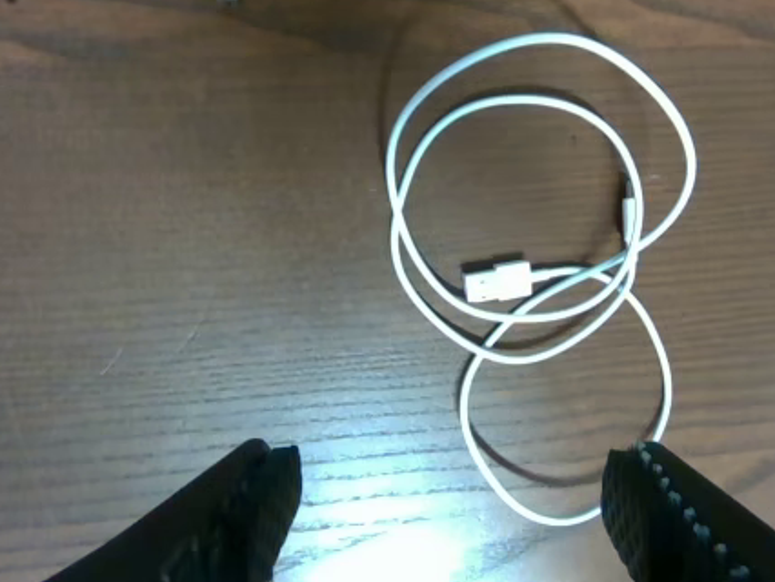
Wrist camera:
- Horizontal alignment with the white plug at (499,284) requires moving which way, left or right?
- right
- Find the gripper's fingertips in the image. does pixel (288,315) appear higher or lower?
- higher
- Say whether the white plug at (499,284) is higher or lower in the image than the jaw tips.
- higher
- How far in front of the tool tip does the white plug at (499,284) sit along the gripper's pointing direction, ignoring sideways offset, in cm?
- approx. 13.1 centimeters
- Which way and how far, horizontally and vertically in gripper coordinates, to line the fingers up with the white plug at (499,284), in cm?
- 1.8 centimeters right; 3.3 centimeters down
